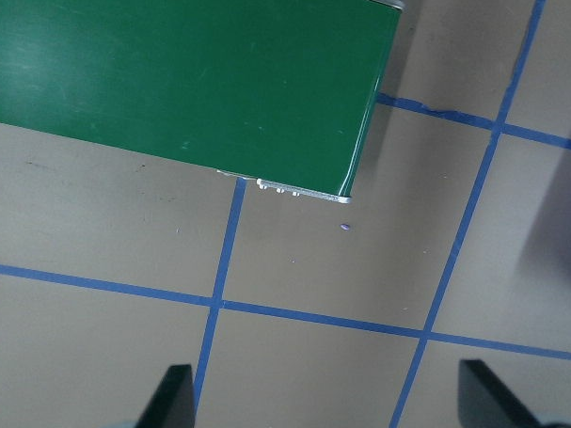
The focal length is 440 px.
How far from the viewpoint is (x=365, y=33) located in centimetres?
32.4

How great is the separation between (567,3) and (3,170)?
0.545 m

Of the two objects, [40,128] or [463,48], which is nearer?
[40,128]

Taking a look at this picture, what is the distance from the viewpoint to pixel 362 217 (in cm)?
44.3

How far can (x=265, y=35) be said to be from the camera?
0.320 m

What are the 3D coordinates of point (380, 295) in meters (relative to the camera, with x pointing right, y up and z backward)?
(0.103, -0.089, -0.472)

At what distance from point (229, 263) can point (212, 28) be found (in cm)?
22.6

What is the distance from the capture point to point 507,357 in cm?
51.2

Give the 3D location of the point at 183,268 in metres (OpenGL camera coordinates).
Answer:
(-0.103, -0.055, -0.442)

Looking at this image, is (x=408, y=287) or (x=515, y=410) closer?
(x=515, y=410)

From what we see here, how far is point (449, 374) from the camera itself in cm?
51.1

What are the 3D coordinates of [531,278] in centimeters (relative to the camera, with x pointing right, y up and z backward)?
(27.6, -7.3, -48.3)

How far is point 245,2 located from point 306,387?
399 mm

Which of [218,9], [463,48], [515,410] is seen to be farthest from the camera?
[463,48]

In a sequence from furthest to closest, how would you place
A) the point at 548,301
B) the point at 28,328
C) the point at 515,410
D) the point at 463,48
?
the point at 548,301, the point at 28,328, the point at 463,48, the point at 515,410

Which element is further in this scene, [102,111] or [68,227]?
[68,227]

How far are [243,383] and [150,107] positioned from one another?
12.51 inches

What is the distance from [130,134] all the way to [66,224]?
145 mm

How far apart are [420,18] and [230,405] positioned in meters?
0.448

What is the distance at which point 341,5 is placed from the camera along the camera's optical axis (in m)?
0.317

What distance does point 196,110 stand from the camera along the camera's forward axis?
1.081 feet

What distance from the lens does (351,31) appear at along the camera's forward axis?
323mm

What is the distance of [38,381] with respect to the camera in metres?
0.464
